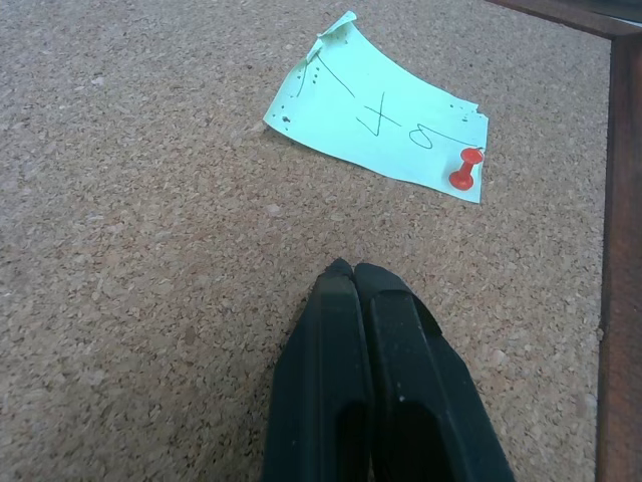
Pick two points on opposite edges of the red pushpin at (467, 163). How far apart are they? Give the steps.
Physical size ~ 1.4 cm
Endpoints: (458, 188), (473, 147)
Apparent size = sqrt((473 - 458)**2 + (188 - 147)**2) = 44 px
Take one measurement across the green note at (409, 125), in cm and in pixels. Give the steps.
Physical size ~ 7.0 cm
Endpoints: (298, 63), (481, 166)
Apparent size = sqrt((481 - 298)**2 + (166 - 63)**2) = 210 px
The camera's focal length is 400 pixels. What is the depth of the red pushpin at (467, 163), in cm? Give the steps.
Distance from the camera = focal length * physical size / apparent size = 400 * 1.4 / 44 = 12.7 cm
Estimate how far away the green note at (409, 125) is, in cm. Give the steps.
Distance from the camera = focal length * physical size / apparent size = 400 * 7.0 / 210 = 13.3 cm
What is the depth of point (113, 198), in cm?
11.3
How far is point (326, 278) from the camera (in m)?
0.091
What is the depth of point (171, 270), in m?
0.103
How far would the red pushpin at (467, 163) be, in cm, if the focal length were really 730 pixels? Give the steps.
Distance from the camera = focal length * physical size / apparent size = 730 * 1.4 / 44 = 23.2 cm
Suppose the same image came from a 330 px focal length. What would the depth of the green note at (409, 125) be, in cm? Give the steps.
Distance from the camera = focal length * physical size / apparent size = 330 * 7.0 / 210 = 11.0 cm
